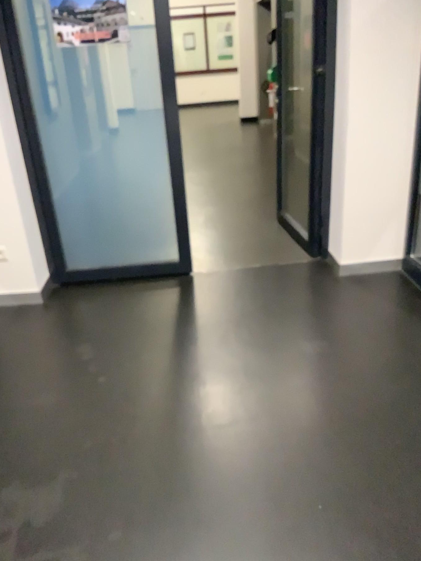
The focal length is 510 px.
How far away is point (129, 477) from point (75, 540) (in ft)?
0.92

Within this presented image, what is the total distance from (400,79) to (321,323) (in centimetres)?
140

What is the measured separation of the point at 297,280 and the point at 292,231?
3.13 ft

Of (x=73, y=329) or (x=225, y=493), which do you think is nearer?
(x=225, y=493)

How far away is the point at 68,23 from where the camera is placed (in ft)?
9.18

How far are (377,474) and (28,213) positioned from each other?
2358 millimetres

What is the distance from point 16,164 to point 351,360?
83.3 inches

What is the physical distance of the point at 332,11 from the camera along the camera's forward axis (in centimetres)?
287

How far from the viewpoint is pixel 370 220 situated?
122 inches

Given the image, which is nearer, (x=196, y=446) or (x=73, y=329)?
(x=196, y=446)

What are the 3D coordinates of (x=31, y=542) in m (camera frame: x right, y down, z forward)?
(-0.57, 0.83, 1.60)

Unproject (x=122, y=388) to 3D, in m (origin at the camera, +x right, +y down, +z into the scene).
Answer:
(-0.40, 0.49, 2.30)

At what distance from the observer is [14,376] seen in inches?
96.1

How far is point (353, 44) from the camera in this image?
273 cm

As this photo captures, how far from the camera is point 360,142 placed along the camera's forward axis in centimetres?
289

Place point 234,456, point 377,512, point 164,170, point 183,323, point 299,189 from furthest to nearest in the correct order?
point 299,189 > point 164,170 > point 183,323 > point 234,456 > point 377,512

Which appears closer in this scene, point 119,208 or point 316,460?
point 316,460

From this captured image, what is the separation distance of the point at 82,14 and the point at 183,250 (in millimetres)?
1491

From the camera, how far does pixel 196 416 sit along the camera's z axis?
209 centimetres

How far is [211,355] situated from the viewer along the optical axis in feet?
8.17

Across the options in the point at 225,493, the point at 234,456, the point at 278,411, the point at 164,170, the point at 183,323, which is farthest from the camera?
the point at 164,170

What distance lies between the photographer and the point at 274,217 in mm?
4401

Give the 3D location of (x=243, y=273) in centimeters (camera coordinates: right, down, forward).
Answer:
(22, -4, 337)
